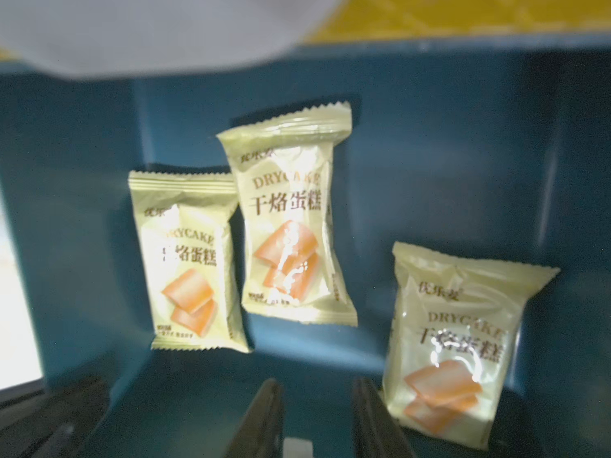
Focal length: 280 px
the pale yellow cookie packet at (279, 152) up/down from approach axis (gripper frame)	55 millimetres up
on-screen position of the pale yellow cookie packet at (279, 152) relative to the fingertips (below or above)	above
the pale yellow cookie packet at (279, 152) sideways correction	25 millimetres left
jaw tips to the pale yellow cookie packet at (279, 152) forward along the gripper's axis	73 millimetres
